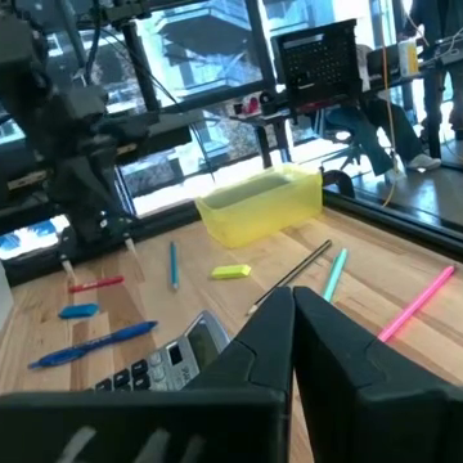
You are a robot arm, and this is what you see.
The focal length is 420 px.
According to the wrist camera, the blue pen at (72, 353) sits relative to the claw's center line at 22.8 centimeters down.
The lateral correction needed for the blue pencil at (338, 264) is to the right.
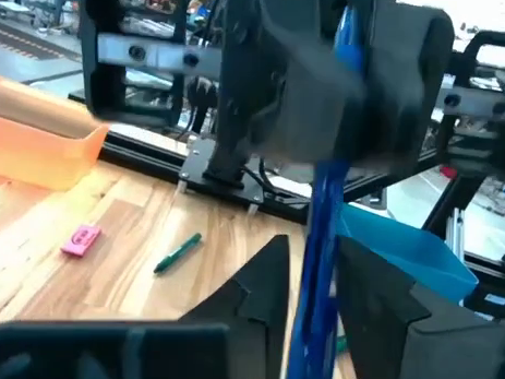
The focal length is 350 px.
According to the wrist camera, the blue pen at (312, 343) sits relative to the claw's center line at 2.3 centimeters down.
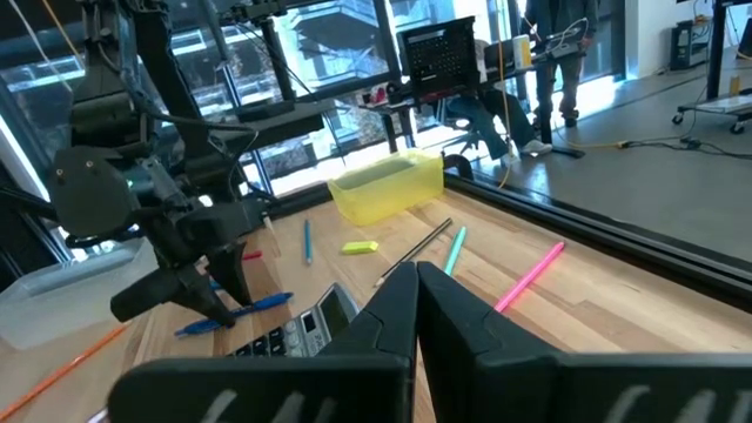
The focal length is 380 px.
According to the wrist camera, the blue pen at (205, 327) sits relative to the claw's center line at 22.9 centimeters down.
